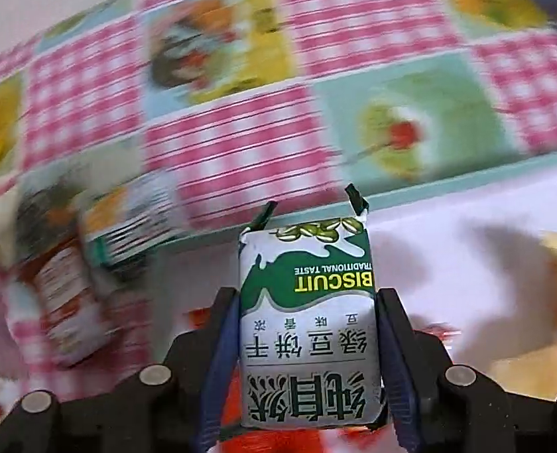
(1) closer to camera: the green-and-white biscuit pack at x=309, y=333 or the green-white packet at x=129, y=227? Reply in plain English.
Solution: Comparing the green-and-white biscuit pack at x=309, y=333 and the green-white packet at x=129, y=227, the smaller distance from the camera belongs to the green-and-white biscuit pack.
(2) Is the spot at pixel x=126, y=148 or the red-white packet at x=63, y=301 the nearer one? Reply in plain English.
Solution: Of the two, the spot at pixel x=126, y=148 and the red-white packet at x=63, y=301, the one nearest the camera is the red-white packet at x=63, y=301.
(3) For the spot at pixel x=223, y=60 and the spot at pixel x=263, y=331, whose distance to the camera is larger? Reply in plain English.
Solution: Given the spot at pixel x=223, y=60 and the spot at pixel x=263, y=331, the farther one from the lens is the spot at pixel x=223, y=60.
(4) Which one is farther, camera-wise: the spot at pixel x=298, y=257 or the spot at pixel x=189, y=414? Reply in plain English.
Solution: As for the spot at pixel x=298, y=257 and the spot at pixel x=189, y=414, the farther away is the spot at pixel x=298, y=257.
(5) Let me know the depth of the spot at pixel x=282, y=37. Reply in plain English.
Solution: The camera is separated from the spot at pixel x=282, y=37 by 28.9 centimetres.
